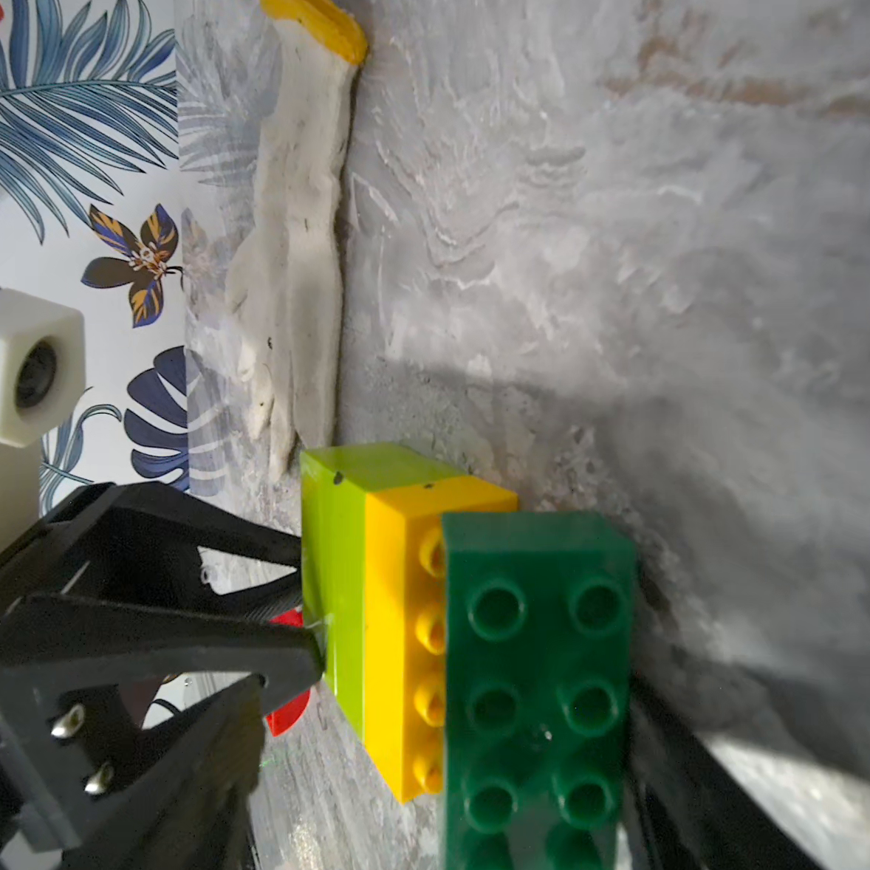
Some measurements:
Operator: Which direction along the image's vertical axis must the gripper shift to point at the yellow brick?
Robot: Head up to aim at the yellow brick.
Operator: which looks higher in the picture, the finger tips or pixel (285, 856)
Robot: In the picture, the finger tips appear higher than pixel (285, 856).
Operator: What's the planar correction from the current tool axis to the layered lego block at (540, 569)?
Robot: 0.015 m to the right and 0.033 m up.
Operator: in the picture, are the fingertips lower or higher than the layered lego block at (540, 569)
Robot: In the picture, the fingertips appear lower than the layered lego block at (540, 569).
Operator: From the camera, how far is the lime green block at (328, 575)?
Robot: It's 0.135 m away.
